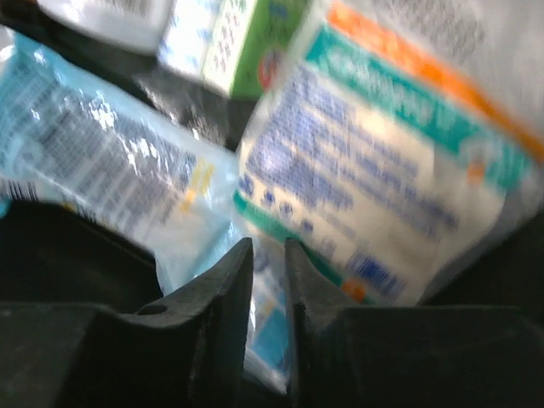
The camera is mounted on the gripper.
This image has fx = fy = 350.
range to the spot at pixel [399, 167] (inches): 5
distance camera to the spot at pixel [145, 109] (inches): 6
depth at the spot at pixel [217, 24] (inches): 5
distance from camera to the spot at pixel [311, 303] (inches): 3
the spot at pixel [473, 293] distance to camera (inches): 5
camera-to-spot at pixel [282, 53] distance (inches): 5
